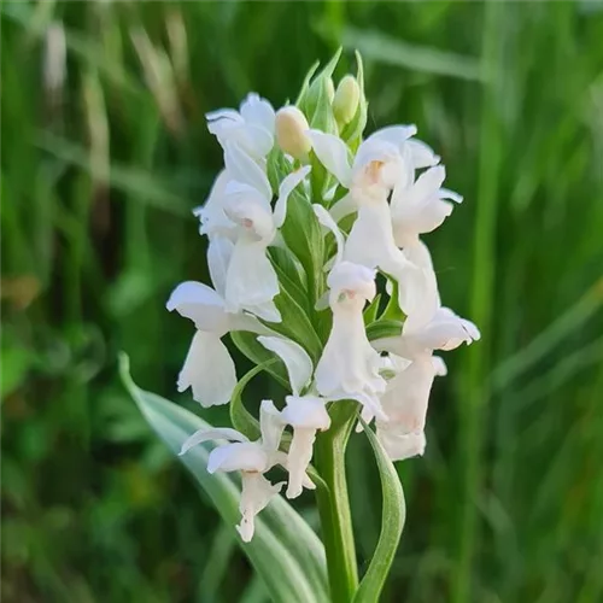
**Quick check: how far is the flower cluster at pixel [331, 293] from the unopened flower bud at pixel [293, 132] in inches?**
0.7

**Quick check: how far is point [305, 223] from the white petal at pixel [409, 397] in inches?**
0.9

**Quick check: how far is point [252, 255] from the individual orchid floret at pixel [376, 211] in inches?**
0.6

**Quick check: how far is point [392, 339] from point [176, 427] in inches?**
1.5

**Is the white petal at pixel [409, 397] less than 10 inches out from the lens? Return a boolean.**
True

